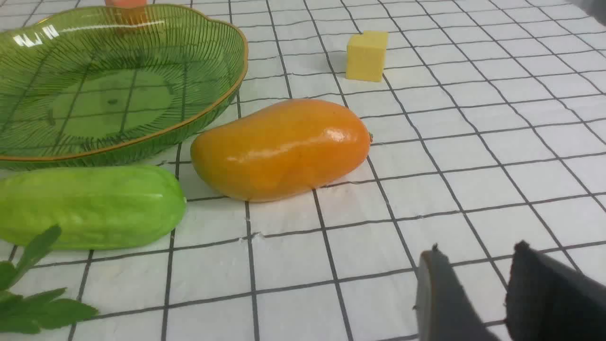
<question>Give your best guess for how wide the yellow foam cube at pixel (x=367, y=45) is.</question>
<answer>around 3.6cm</answer>
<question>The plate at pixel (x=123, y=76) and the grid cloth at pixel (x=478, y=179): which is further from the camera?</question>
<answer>the plate</answer>
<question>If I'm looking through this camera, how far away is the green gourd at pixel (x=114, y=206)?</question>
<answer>around 24.0cm</answer>
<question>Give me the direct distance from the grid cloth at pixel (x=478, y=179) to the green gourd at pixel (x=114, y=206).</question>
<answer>around 24.4cm</answer>
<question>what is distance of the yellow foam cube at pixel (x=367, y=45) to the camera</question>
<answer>around 40.1cm</answer>
